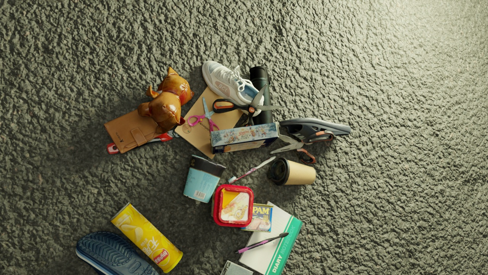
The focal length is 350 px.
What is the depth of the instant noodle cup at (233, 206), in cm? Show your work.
Edge pixels: (233, 184), (233, 226)
Physical span parallel to the image plane ~ 12.4 cm
Apparent span = 226 - 184 = 42 px
Depth = focal length * physical span / apparent span = 350 * 12.4 / 42 = 103.3 cm
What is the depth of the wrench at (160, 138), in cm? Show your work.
Edge pixels: (106, 149), (173, 137)
Physical span parallel to the image plane ~ 20.1 cm
Apparent span = sqrt((173 - 106)**2 + (149 - 137)**2) = 68 px
Depth = focal length * physical span / apparent span = 350 * 20.1 / 68 = 103.5 cm
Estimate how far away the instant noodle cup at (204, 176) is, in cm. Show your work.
Edge pixels: (208, 160), (193, 199)
Physical span parallel to the image plane ~ 12.3 cm
Apparent span = sqrt((208 - 193)**2 + (199 - 160)**2) = 42 px
Depth = focal length * physical span / apparent span = 350 * 12.3 / 42 = 102.5 cm
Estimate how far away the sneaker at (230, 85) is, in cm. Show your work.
Edge pixels: (202, 66), (258, 92)
Physical span parallel to the image plane ~ 19.3 cm
Apparent span = sqrt((258 - 202)**2 + (92 - 66)**2) = 62 px
Depth = focal length * physical span / apparent span = 350 * 19.3 / 62 = 109.0 cm
